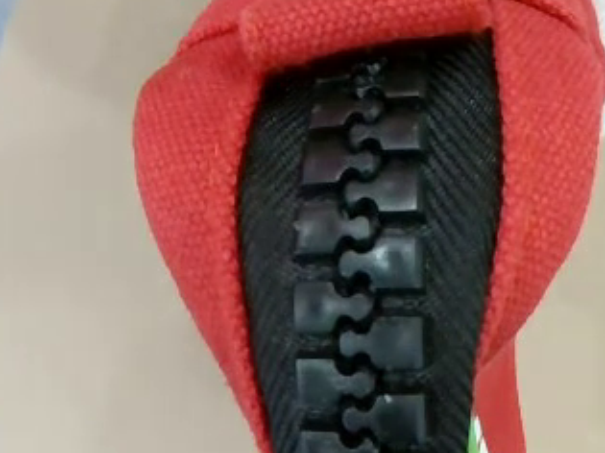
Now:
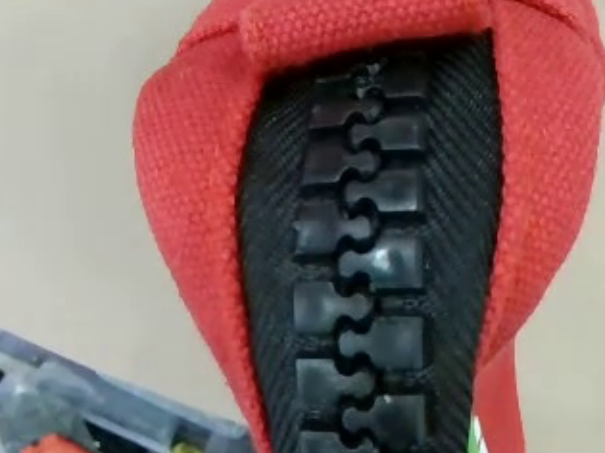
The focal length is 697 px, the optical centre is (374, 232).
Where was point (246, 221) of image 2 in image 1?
on the gripper
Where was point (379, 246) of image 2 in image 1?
moved
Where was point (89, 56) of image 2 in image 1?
[179, 353]
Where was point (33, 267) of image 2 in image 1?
out of view
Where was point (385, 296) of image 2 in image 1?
on the gripper
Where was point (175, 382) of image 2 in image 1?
out of view
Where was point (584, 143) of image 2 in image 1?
on the gripper
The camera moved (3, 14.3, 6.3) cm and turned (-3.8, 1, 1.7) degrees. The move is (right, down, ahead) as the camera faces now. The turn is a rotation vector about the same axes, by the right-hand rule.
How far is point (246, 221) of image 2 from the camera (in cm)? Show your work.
Match in image 1: it moves with the camera, so can't triangulate
Depth by eye ~ 8.0 cm
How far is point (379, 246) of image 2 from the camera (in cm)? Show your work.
Match in image 1: it moved, so can't triangulate
Depth by eye ~ 7.0 cm
